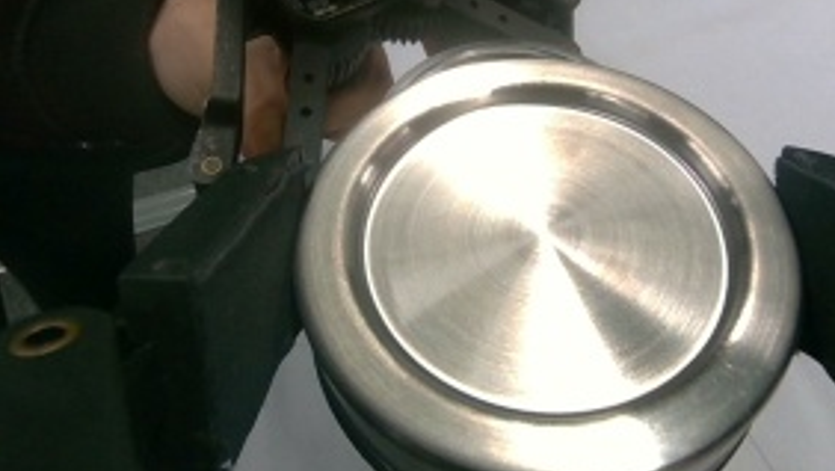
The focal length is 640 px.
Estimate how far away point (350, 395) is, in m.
0.07
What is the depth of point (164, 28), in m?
0.24
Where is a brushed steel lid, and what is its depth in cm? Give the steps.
Location: (546, 276)
Edge pixels: (300, 281), (797, 281)
Apparent size = 797 - 300 = 497 px
Actual size ≈ 6.1 cm
Depth = focal length · actual size / apparent size = 640 · 6.1 / 497 = 7.9 cm
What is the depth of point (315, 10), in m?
0.17
